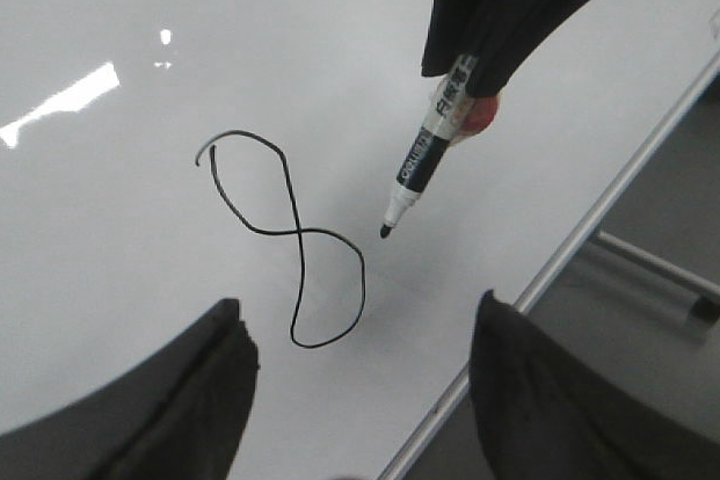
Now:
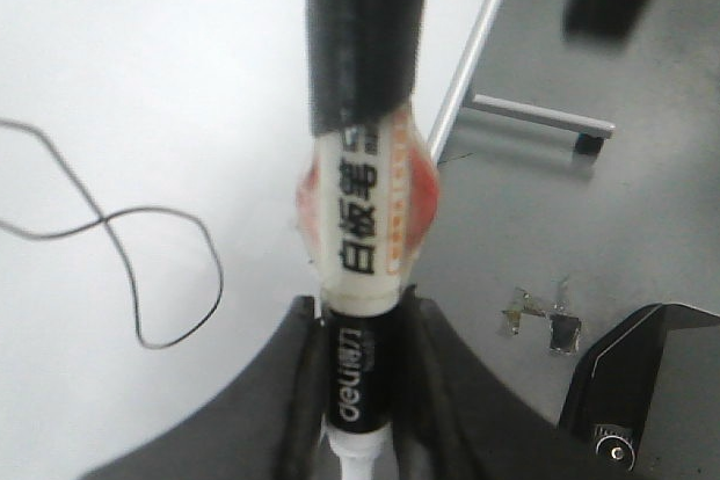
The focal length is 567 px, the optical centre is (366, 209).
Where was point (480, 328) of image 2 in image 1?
hidden
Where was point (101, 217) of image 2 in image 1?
[298, 229]
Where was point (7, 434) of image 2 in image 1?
hidden
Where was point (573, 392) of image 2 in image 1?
out of view
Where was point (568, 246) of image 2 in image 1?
[665, 407]
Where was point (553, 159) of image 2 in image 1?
[666, 314]
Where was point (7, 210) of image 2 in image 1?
[242, 203]
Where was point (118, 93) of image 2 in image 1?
[337, 142]
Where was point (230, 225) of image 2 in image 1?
[381, 266]
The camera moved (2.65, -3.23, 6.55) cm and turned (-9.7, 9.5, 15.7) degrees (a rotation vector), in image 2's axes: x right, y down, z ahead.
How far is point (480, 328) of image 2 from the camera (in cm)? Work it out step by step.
Same point in image 1: hidden, so can't triangulate
Estimated depth ≈ 108.7 cm
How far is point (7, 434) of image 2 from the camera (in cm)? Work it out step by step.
Same point in image 1: hidden, so can't triangulate
Estimated depth ≈ 26.4 cm
